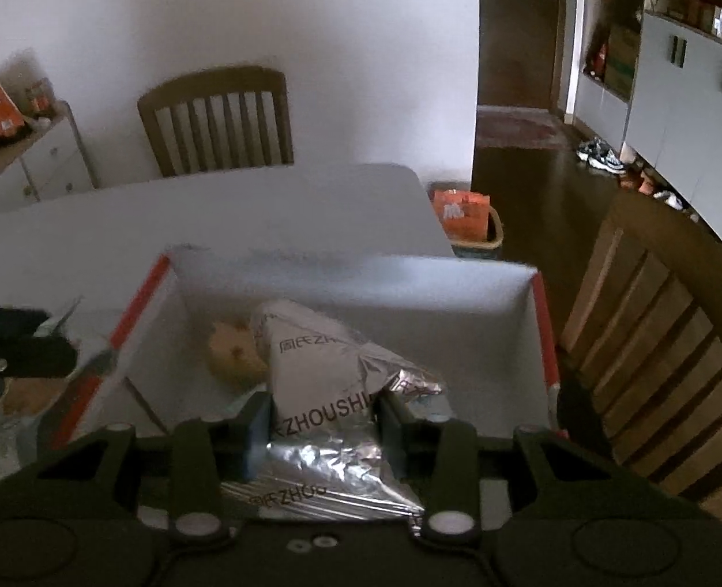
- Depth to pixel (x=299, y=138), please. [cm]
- 125.8 cm.
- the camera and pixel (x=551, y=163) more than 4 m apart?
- No.
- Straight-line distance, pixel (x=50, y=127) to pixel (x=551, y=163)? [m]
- 2.449 m.
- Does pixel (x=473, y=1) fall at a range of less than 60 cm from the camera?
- No.
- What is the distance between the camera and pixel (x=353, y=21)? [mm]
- 1015 mm.
